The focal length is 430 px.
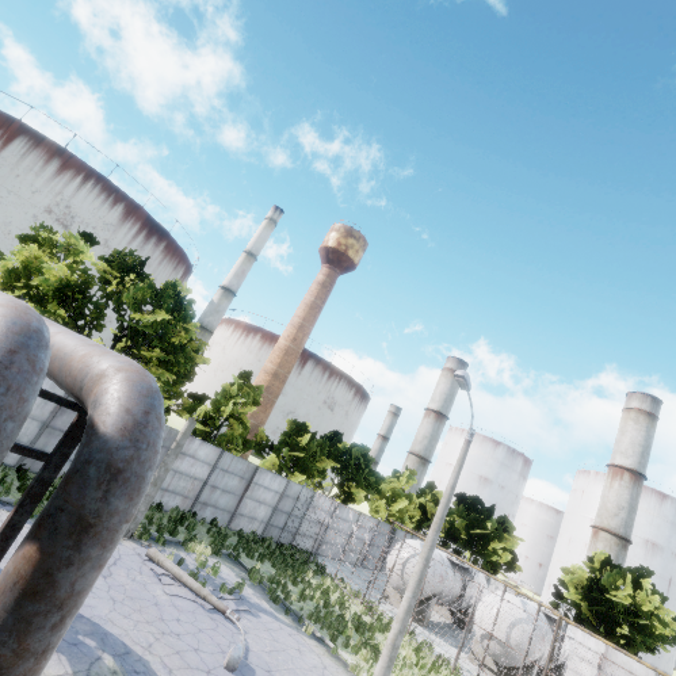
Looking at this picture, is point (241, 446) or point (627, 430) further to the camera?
point (627, 430)

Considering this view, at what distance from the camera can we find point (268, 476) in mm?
26687

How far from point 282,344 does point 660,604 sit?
52136 millimetres

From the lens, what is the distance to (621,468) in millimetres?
75819

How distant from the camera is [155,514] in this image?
19414 millimetres

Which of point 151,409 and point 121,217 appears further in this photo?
point 121,217

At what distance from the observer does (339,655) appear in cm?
1592

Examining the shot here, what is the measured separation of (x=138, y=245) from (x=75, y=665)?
80.2 meters

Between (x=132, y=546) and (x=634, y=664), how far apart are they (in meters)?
34.7

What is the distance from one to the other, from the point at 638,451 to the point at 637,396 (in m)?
10.1

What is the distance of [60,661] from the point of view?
854 cm

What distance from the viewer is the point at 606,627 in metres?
34.3

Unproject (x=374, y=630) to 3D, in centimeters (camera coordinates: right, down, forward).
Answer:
(163, 1314, 2030)

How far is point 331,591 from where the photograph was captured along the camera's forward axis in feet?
73.1

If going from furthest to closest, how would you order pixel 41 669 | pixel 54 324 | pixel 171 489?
pixel 171 489, pixel 54 324, pixel 41 669

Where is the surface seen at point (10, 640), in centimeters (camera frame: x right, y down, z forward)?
(-205, 188, 279)

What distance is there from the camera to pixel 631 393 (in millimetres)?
80772

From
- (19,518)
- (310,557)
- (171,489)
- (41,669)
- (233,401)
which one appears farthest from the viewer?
(233,401)

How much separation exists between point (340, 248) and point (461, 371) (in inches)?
2361

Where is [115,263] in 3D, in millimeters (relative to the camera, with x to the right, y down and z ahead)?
(-10843, -3660, 20800)

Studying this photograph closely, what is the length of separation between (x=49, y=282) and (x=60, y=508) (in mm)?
18882

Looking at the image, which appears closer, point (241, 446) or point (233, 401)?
point (241, 446)

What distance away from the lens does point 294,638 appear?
50.2 ft
